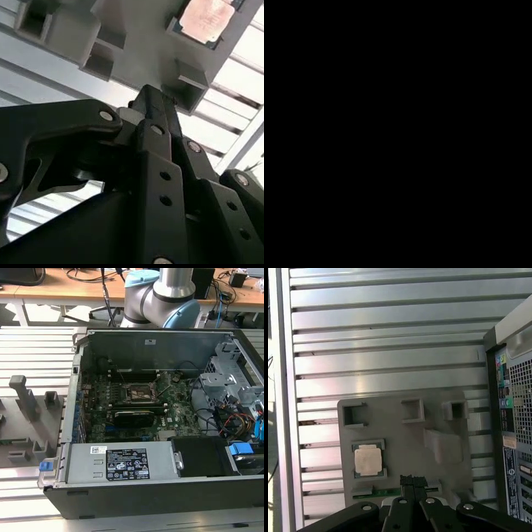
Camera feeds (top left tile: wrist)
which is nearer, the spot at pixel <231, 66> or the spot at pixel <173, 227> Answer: spot at pixel <173, 227>
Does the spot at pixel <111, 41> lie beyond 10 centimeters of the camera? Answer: yes
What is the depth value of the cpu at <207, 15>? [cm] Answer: 31.9
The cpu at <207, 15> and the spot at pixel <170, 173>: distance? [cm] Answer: 26.4
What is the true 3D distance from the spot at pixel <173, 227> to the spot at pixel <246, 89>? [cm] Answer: 33.8
